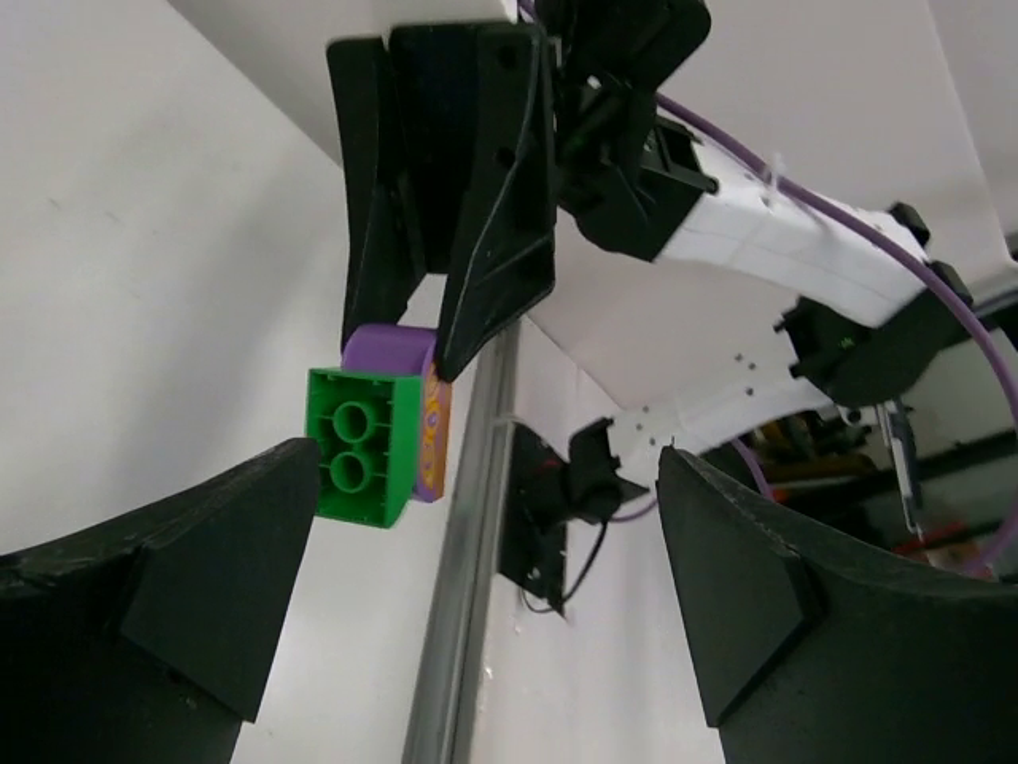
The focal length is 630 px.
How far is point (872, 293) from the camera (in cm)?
40.5
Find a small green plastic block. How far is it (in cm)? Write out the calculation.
Position in the image: (361, 414)
Endpoints: (355, 520), (366, 374)
Apparent span = √((366 − 355)² + (520 − 374)²) = 146 px
Actual span ≈ 4.6 cm
Depth = focal length × actual span ÷ apparent span = 630 × 4.6 ÷ 146 = 19.8 cm
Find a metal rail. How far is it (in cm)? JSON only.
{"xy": [439, 732], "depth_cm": 49.1}
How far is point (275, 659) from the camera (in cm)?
41.5
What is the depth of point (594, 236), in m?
0.342
